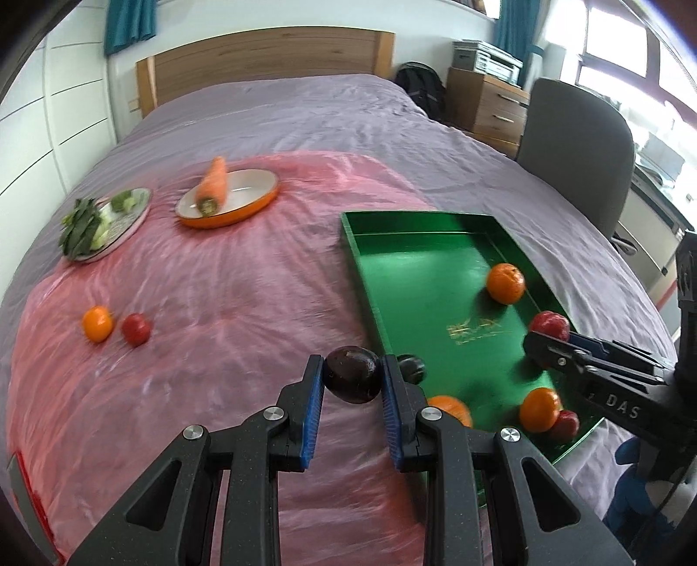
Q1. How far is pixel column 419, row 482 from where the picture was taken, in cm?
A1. 13

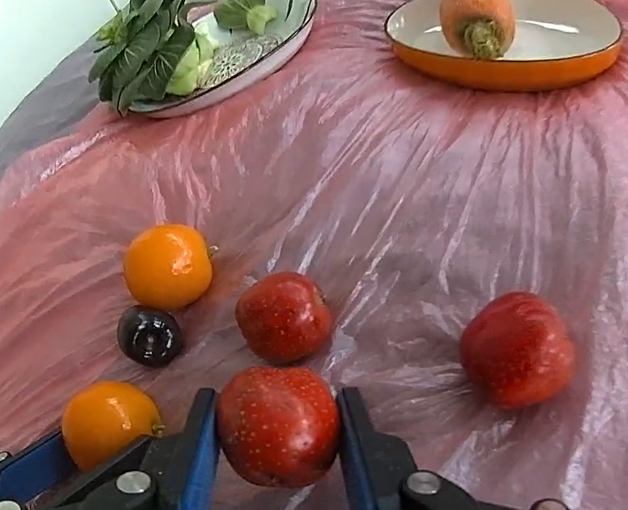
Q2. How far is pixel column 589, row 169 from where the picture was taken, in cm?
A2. 16

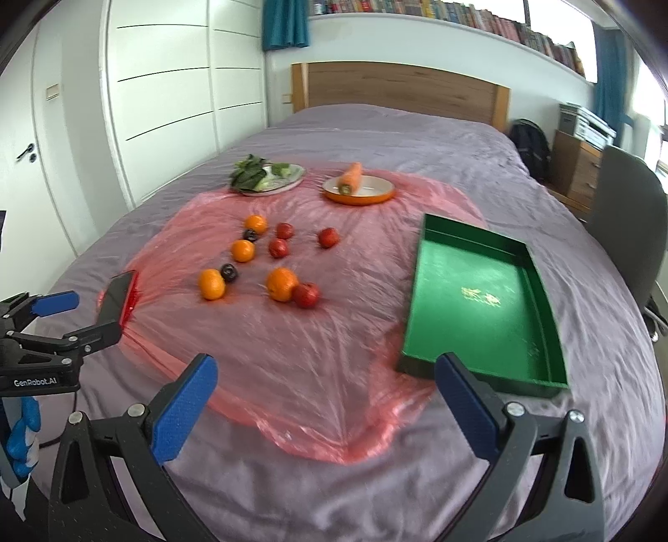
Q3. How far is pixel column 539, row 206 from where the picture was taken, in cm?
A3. 58

